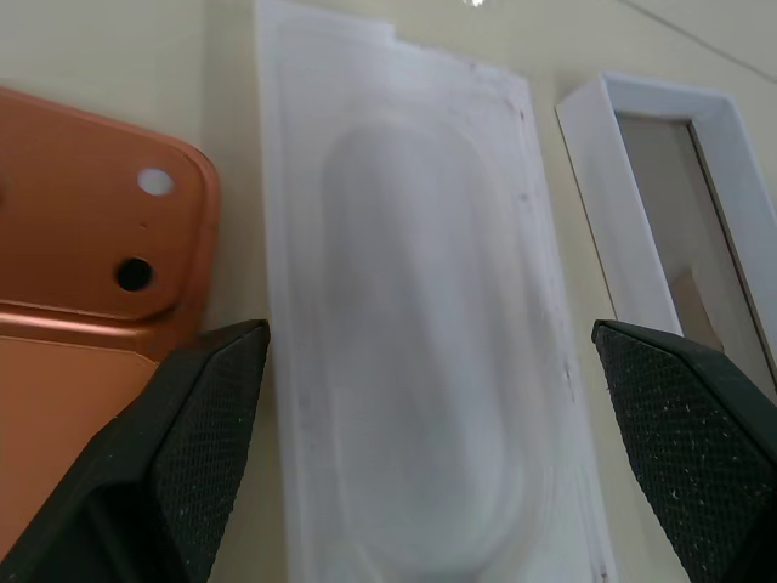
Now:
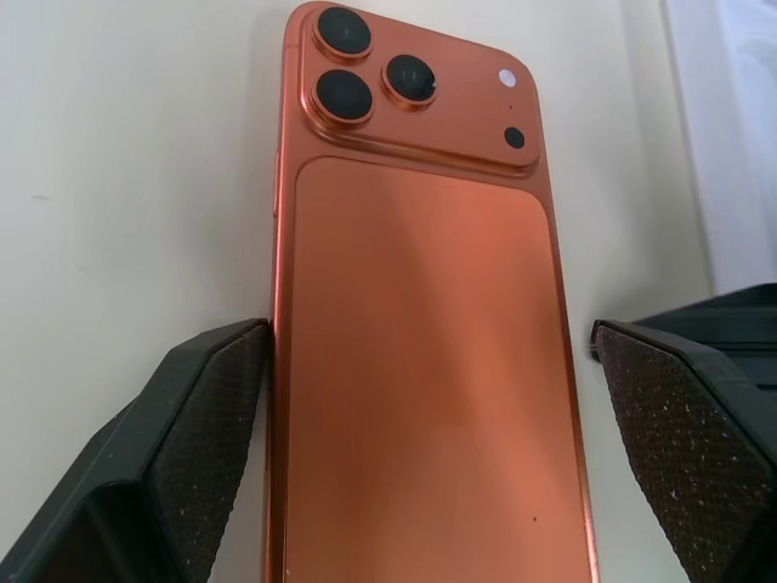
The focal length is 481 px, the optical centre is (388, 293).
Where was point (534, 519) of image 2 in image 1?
out of view
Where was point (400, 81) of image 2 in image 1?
out of view
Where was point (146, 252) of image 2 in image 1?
out of view
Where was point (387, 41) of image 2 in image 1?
out of view
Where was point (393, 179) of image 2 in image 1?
out of view
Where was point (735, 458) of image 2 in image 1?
on the gripper
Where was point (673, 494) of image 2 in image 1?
on the gripper
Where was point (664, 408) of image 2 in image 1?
on the gripper
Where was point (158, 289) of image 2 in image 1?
out of view
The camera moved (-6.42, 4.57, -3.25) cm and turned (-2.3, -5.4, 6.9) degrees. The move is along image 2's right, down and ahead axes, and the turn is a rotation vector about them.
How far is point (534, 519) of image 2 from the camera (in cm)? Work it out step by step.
In image 1: out of view, so can't triangulate
Depth by eye ≈ 10.2 cm
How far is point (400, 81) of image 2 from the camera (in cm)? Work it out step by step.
In image 1: out of view, so can't triangulate
Depth by eye ≈ 11.0 cm
